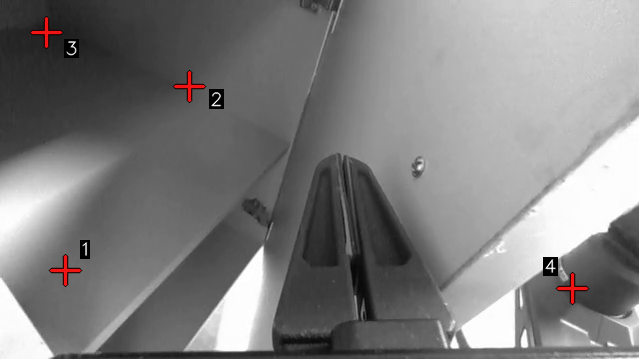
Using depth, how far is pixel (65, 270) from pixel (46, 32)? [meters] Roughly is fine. 0.46 metres
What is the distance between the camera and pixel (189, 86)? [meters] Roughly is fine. 0.51 metres
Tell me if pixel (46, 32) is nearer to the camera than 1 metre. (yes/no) yes
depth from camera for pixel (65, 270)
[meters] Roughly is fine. 0.26 metres
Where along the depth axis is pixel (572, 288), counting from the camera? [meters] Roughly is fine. 0.36 metres
